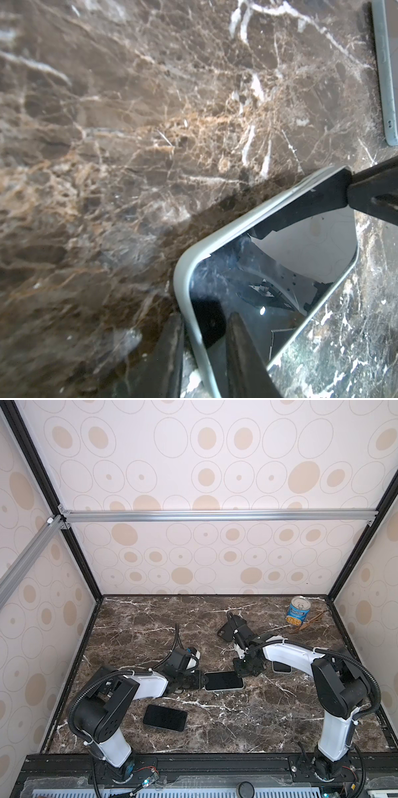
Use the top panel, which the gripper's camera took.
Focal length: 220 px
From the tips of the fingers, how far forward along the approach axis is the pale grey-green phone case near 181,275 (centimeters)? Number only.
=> 0.6
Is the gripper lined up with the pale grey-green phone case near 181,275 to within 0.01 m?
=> Nope
